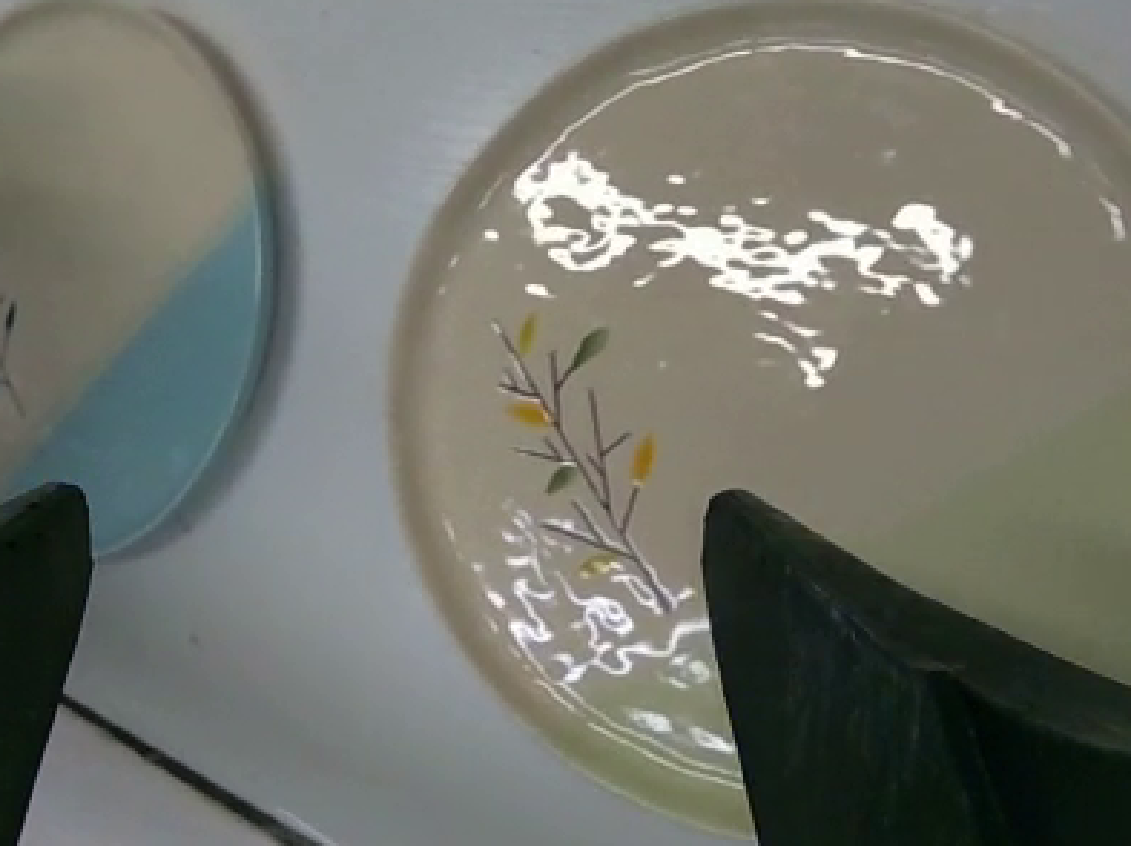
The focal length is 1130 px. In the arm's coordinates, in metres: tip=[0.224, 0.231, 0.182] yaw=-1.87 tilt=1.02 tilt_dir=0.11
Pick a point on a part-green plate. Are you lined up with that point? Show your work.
Part-green plate: pixel (839, 402)
Spot straight below the gripper: (770, 458)
Offset right in the picture ≈ 0.017 m
Offset up in the picture ≈ 0.014 m
Picture right, in the arm's axes = (cos(yaw), sin(yaw)) = (cos(-1.87), sin(-1.87)) = (-0.295, -0.956)
Picture up, in the arm's axes = (-sin(yaw), cos(yaw)) = (0.956, -0.295)
Move = offset right · picture right + offset up · picture up = 0.017 · (-0.295, -0.956) + 0.014 · (0.956, -0.295) = (0.008, -0.020) m
Target = tip + move = (0.224, 0.231) + (0.008, -0.020) = (0.232, 0.211) m
Length of the move = √(0.008² + (-0.020)²) = 0.022 m
Lined up (within 0.02 m)? 0.022 ≥ 0.02, so no
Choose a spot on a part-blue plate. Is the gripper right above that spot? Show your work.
Part-blue plate: pixel (84, 273)
Spot straight below the gripper: (770, 458)
Offset right in the picture ≈ -0.250 m
Offset up in the picture ≈ 0.061 m
Picture right, in the arm's axes = (cos(yaw), sin(yaw)) = (cos(-1.87), sin(-1.87)) = (-0.295, -0.956)
Picture up, in the arm's axes = (-sin(yaw), cos(yaw)) = (0.956, -0.295)
Move = offset right · picture right + offset up · picture up = -0.250 · (-0.295, -0.956) + 0.061 · (0.956, -0.295) = (0.132, 0.221) m
Target = tip + move = (0.224, 0.231) + (0.132, 0.221) = (0.356, 0.452) m
Length of the move = √(0.132² + 0.221²) = 0.257 m
Lined up (within 0.02 m)? 0.257 ≥ 0.02, so no
